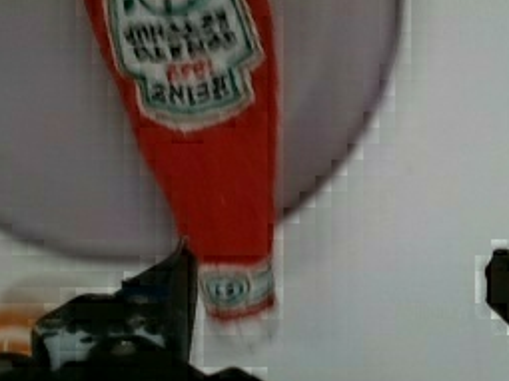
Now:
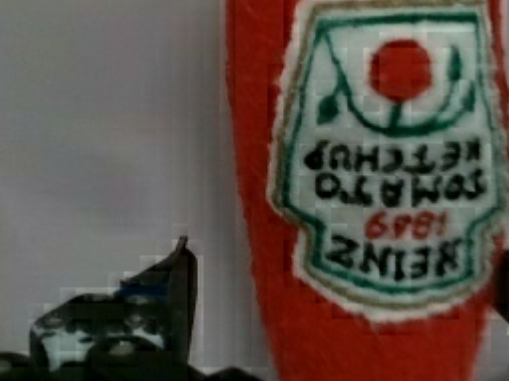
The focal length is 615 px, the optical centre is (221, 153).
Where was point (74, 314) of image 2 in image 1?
on the gripper
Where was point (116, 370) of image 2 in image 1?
on the gripper
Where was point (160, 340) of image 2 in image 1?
on the gripper
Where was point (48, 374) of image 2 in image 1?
on the gripper
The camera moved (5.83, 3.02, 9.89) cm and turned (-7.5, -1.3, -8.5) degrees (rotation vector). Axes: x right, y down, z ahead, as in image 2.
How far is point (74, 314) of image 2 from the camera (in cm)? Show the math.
Match in image 1: it moves with the camera, so can't triangulate
Depth ≈ 11.7 cm
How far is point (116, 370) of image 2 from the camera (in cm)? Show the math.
Match in image 1: it moves with the camera, so can't triangulate
Depth ≈ 9.6 cm
